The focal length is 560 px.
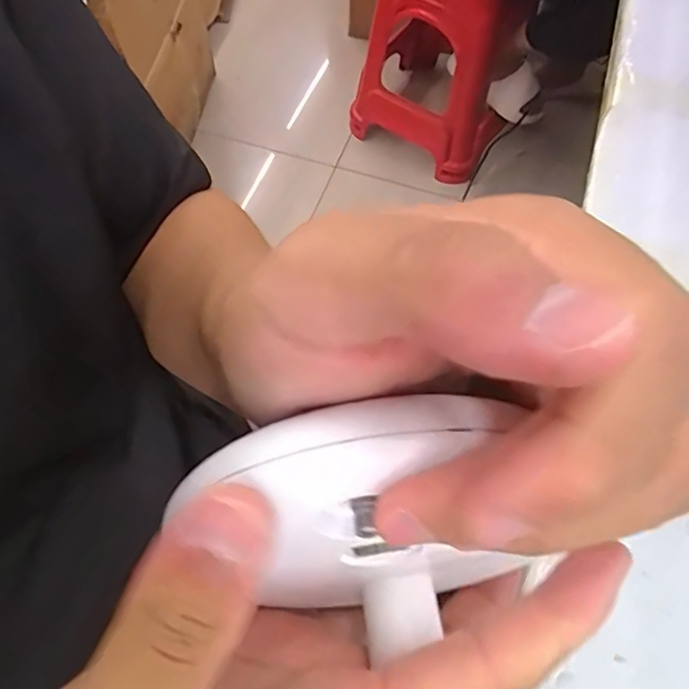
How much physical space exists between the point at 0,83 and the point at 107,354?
114 millimetres

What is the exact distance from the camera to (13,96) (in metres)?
0.183

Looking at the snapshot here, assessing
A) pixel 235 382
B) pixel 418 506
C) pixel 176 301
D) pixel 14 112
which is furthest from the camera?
pixel 176 301

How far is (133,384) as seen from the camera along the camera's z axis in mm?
274

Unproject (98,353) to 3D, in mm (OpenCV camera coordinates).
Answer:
(-107, 4, 244)

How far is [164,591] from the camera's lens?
103mm

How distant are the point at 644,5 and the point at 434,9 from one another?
0.646m

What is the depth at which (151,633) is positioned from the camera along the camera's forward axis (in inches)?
3.98

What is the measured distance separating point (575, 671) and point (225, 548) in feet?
0.799

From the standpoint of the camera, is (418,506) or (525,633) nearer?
(418,506)

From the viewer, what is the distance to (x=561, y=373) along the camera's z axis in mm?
74

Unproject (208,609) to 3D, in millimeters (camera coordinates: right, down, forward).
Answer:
(-24, 47, 103)

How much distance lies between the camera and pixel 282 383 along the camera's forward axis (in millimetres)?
113

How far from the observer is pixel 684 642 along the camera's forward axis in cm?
27.7

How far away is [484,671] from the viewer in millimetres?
126

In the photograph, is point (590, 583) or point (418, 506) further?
point (590, 583)

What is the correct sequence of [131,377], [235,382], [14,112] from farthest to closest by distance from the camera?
1. [131,377]
2. [14,112]
3. [235,382]

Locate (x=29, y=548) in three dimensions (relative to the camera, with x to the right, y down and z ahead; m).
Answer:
(-0.125, 0.080, 0.227)

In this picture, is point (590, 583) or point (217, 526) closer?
point (217, 526)

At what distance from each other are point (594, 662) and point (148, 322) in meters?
0.268

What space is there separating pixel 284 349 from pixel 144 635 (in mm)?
55

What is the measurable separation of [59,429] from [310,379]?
171mm

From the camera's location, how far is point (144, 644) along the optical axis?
3.96 inches
